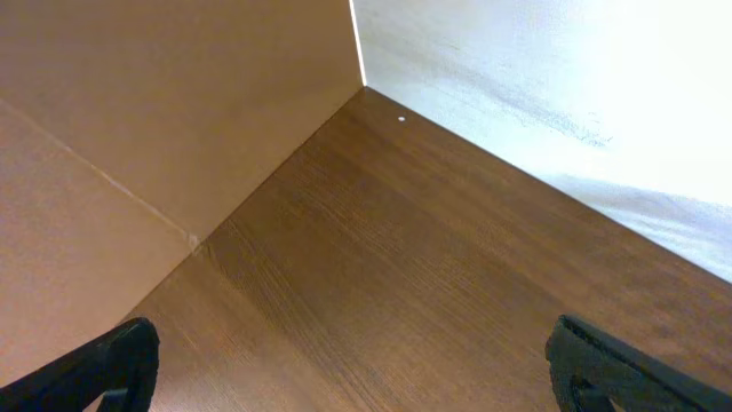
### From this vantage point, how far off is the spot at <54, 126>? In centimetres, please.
It's about 35.8 centimetres away.

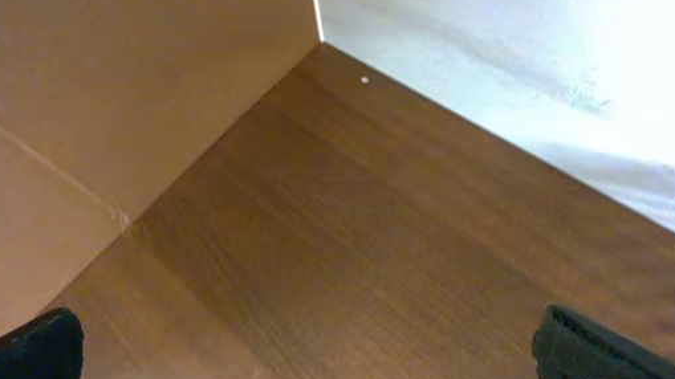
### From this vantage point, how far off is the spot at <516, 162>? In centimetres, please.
It's about 58.7 centimetres away.

